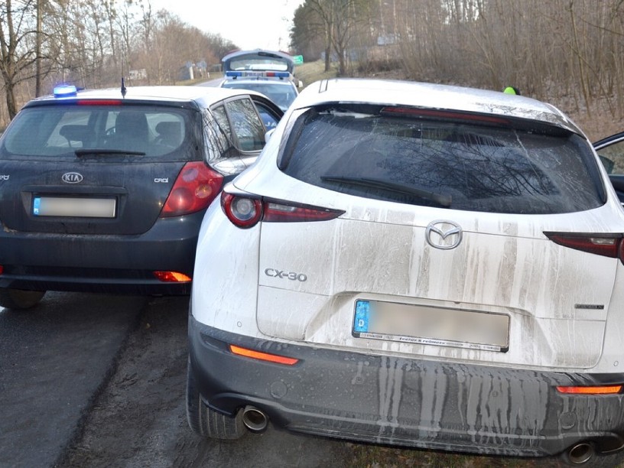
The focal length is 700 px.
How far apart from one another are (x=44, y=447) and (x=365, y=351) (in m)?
1.74

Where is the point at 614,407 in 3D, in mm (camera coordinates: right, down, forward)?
(1162, 668, 2684)

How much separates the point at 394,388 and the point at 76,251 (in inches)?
108

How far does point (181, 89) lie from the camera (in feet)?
19.2

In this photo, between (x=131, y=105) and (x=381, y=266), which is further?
(x=131, y=105)

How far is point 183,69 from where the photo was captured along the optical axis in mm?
79641

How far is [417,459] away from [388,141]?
1543 mm

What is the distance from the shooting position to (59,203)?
4607 mm

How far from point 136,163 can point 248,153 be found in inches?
57.8

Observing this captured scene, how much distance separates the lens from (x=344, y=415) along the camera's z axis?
8.72ft

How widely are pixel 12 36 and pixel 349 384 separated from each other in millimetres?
33545

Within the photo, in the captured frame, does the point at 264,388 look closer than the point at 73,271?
Yes

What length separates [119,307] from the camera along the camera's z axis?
5.64 m

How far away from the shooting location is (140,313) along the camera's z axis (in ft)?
18.1

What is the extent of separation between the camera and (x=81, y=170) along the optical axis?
182 inches

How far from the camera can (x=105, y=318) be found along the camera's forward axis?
17.6ft

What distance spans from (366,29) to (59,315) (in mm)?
42168

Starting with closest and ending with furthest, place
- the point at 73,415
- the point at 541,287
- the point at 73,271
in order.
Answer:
the point at 541,287 → the point at 73,415 → the point at 73,271

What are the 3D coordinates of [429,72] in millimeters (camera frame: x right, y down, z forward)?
(5719, -7880, 34056)

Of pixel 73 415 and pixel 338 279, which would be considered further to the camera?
pixel 73 415

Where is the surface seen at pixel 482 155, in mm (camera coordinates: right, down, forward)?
(707, -326, 2904)

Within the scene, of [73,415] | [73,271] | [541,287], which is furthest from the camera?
[73,271]

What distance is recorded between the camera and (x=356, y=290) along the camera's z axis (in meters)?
2.67
